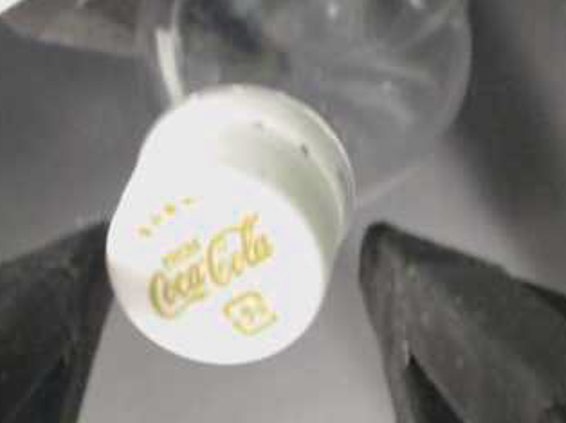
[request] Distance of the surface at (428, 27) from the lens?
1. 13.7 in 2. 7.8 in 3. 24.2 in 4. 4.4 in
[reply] 2.
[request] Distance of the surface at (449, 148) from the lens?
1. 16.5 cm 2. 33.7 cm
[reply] 2.
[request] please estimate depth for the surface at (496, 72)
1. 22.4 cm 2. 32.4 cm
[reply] 2.
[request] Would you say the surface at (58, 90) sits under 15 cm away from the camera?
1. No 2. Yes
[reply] 1.
